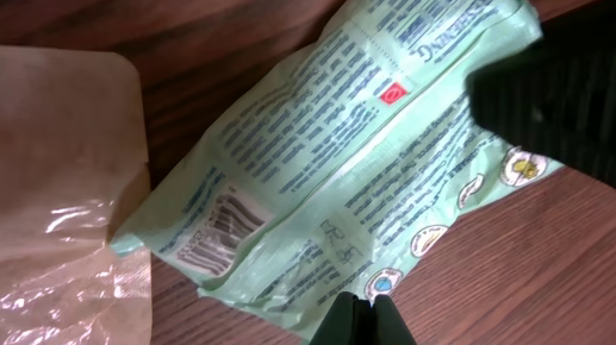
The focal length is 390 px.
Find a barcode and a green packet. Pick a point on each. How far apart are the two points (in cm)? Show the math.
Barcode: at (207, 253), depth ≈ 10.2 cm
Green packet: at (318, 190), depth ≈ 9.9 cm
Gap in the image plane ≈ 3.4 cm
Depth gap = 10.2 − 9.9 = 0.3 cm
Distance = √(gap in the image plane² + depth gap²) = √(3.4² + 0.3²) = 3.4 cm
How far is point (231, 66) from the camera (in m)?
0.103
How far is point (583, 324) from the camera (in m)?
0.228
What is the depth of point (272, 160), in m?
0.094
